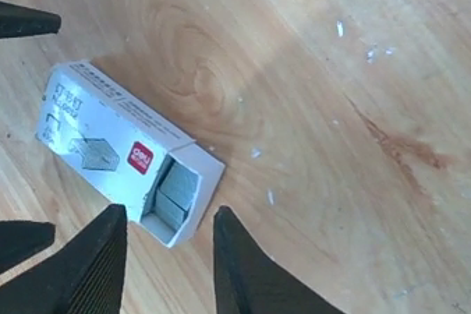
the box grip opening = 32 mm
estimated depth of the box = 190 mm
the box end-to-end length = 68 mm
